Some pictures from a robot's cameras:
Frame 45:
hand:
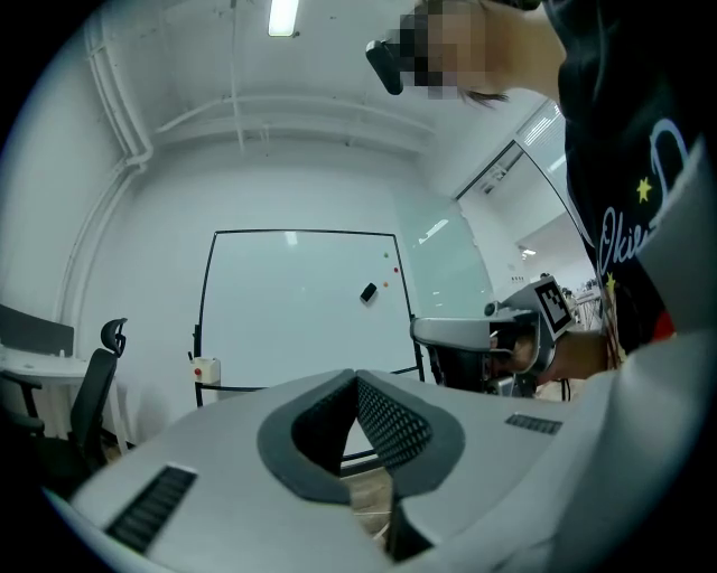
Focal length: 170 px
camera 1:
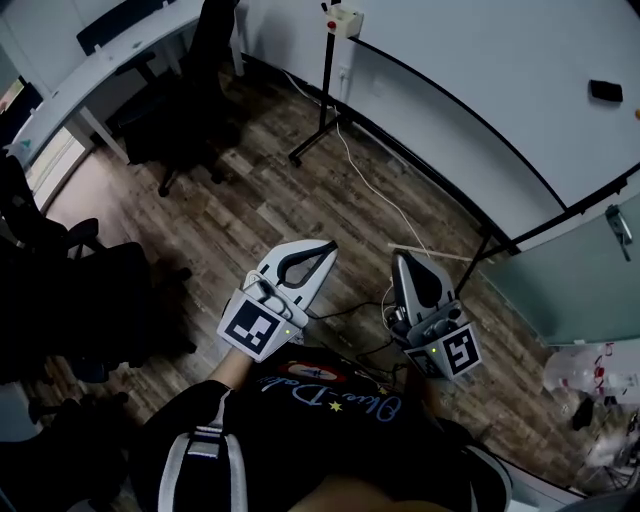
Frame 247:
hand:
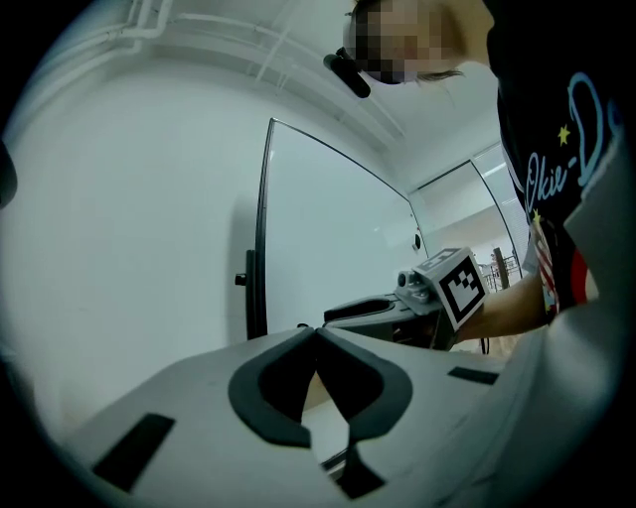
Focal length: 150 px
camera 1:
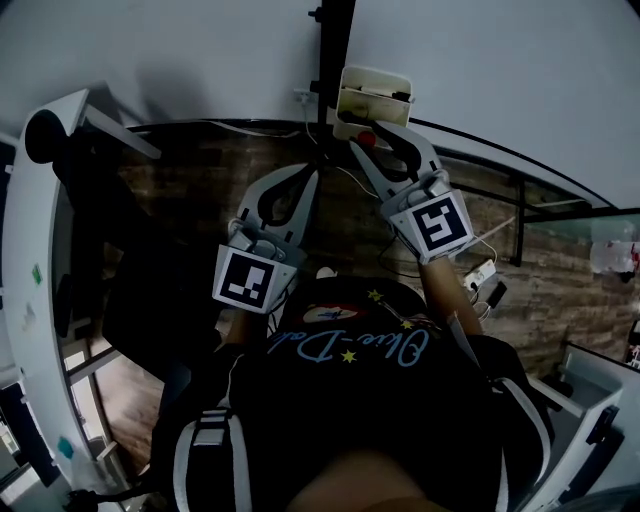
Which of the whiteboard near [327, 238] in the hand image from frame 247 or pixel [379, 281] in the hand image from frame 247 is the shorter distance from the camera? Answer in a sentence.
It looks like the whiteboard near [327, 238] in the hand image from frame 247 is nearer.
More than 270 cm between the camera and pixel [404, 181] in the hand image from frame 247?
no
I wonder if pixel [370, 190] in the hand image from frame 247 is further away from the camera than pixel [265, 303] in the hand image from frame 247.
yes
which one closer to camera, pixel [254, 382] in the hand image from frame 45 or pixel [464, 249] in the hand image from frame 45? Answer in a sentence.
I'd say pixel [254, 382] in the hand image from frame 45.
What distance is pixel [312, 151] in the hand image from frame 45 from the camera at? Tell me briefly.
Around 166.3 cm.
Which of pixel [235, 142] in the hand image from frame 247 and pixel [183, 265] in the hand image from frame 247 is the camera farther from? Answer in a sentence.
That would be pixel [235, 142] in the hand image from frame 247.
